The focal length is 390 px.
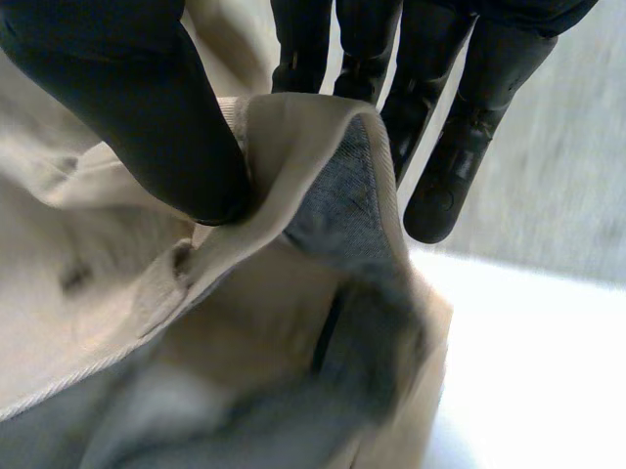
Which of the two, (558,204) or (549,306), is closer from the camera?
(549,306)

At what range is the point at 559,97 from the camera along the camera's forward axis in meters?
0.477

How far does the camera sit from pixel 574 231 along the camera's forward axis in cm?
49.3

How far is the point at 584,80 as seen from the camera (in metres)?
0.462

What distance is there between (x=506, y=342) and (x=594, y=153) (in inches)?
11.98

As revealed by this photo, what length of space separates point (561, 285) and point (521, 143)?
191mm

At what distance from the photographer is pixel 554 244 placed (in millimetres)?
506

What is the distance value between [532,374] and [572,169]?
0.326 meters

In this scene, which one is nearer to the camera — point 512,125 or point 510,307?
point 510,307

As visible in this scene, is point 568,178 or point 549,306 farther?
point 568,178

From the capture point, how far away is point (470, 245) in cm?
55.8

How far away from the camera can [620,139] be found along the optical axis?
1.493ft

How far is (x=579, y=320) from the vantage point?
37.7cm

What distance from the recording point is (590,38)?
453mm

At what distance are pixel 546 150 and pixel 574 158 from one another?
3.3 cm

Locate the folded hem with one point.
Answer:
(294,128)

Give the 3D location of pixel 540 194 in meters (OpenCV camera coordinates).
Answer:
(0.304, -0.048, 0.505)

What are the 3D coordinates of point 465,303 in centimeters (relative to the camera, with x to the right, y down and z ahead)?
(16.0, 7.4, 39.7)
